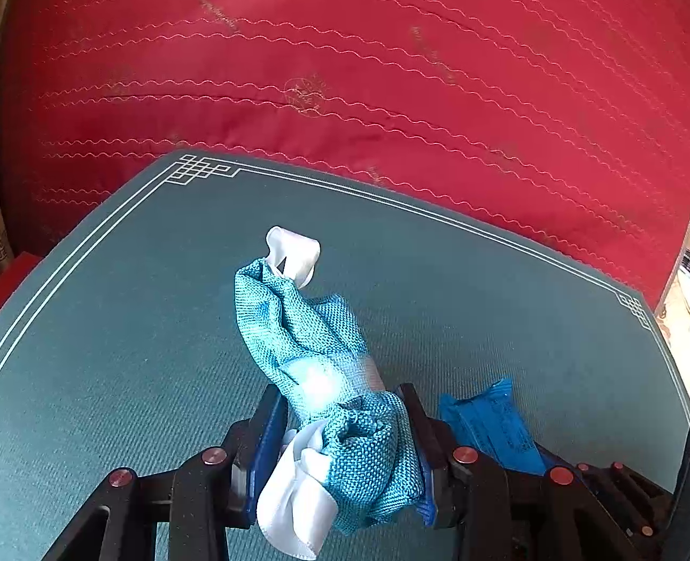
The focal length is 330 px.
From the camera, how far is the teal pouch at (330, 391) (mm)?
Answer: 99 mm.
From the camera, how far is the spot at (374, 111) (mm)?
Answer: 432 mm.
From the camera, how far is the spot at (505, 200) (mm)?
Answer: 479 mm.
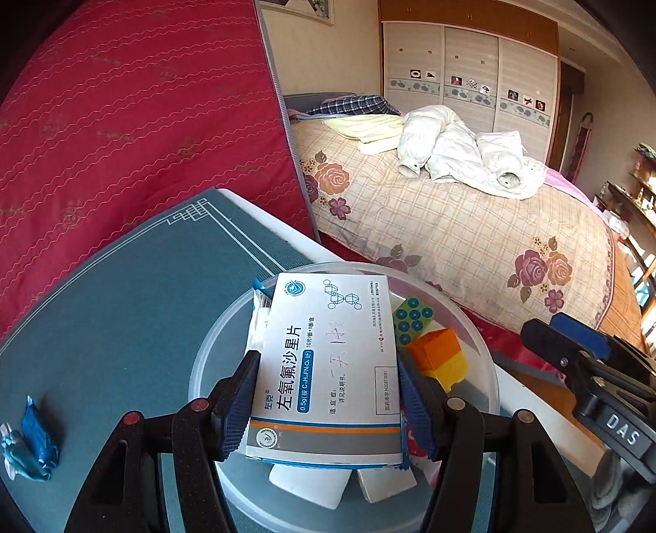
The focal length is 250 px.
From the camera, how far is the spot at (148, 379) (mm)?
Answer: 182 mm.
From the camera, how far is the worktop at (123, 295) (mm)?
Answer: 253 mm.
From the camera, how far is the medicine box at (328, 369) (mm)?
Answer: 107 mm.
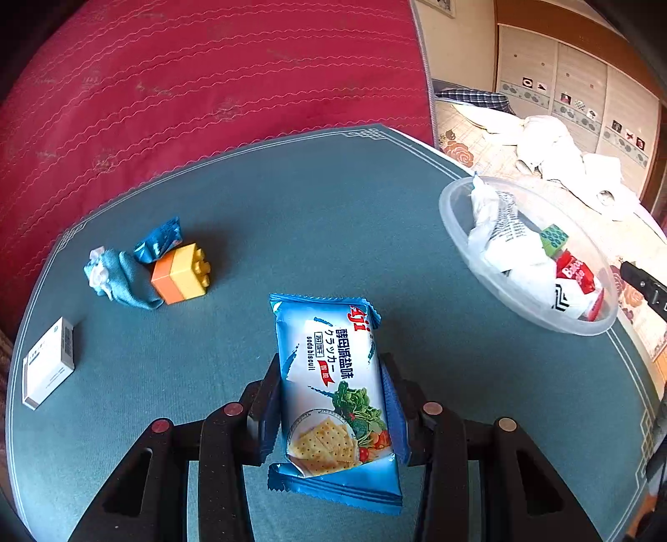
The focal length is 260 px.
From the camera, how far is the small blue crinkled wrapper at (161, 239) (mm)?
Answer: 170 mm.
From the camera, how far is the bundled teal cloth at (121, 275) (mm)?
Answer: 153 mm.
From the camera, how far is the spot at (204, 216) (mm)?
Answer: 271 mm.
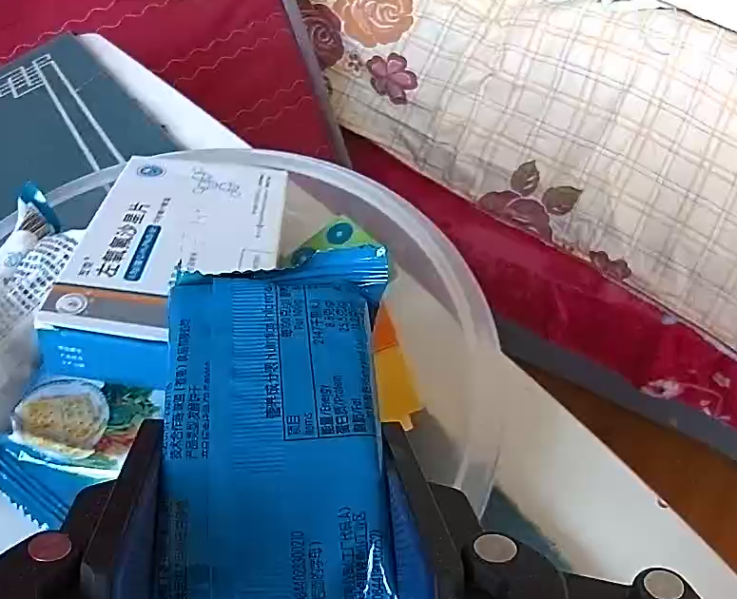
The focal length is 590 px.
From the camera, how far is the blue biscuit pack at (67, 438) (mm)?
Answer: 130 mm.
From the camera, how far is the floral cover at (695, 95) (mm)?
Answer: 668 mm.
From the camera, how far is the white medicine box at (172, 228) (mm)?
Answer: 176 mm.
